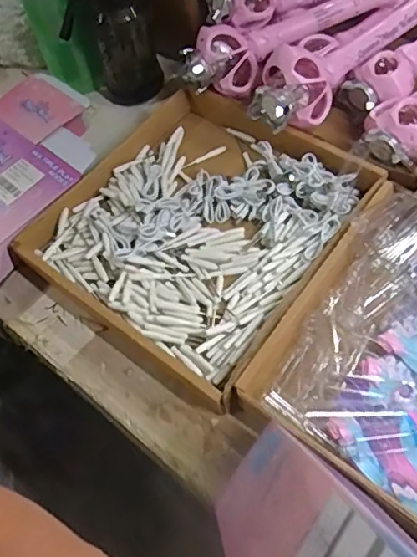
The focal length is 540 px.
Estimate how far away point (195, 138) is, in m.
0.688
